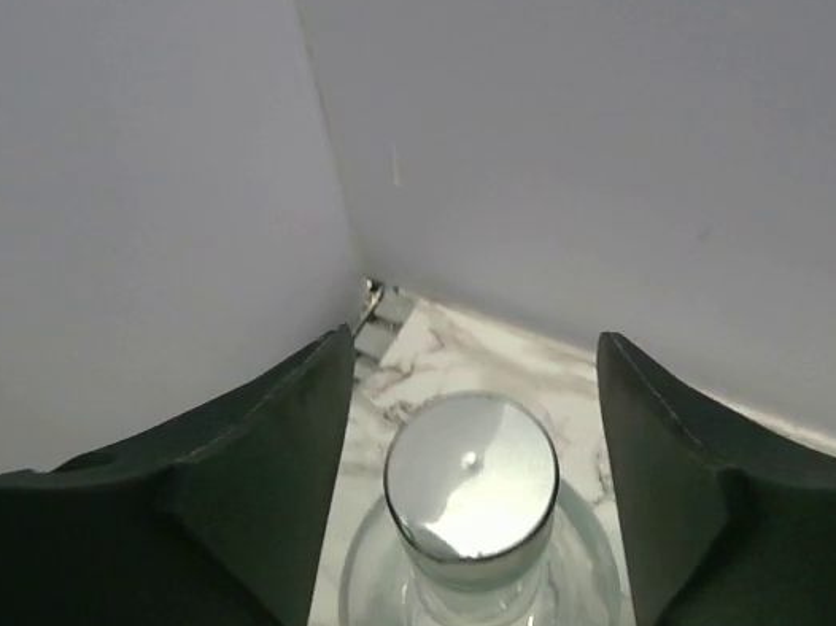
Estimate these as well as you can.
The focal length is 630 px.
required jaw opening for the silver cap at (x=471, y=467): 3 cm
